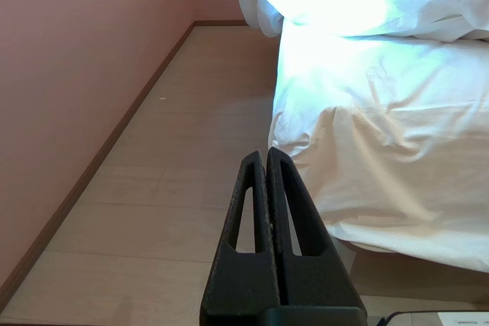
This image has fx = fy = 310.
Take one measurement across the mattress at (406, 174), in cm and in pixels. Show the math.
Physical size ≈ 33.4 cm
Edges: (398, 252), (421, 39)
Size in the image = √((421 - 398)² + (252 - 39)²) = 214 px
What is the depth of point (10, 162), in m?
0.781
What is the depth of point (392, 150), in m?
0.434
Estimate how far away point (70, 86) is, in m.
1.006
